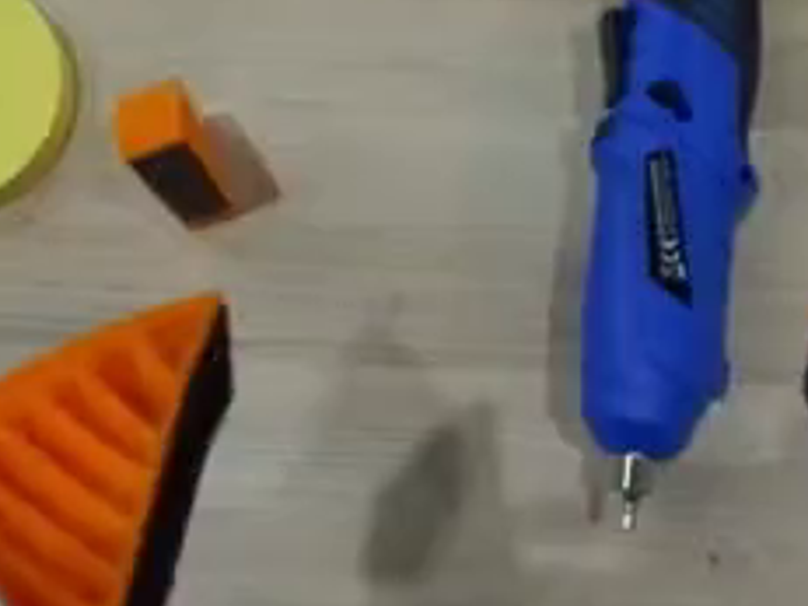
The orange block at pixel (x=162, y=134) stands 8.8 cm high.
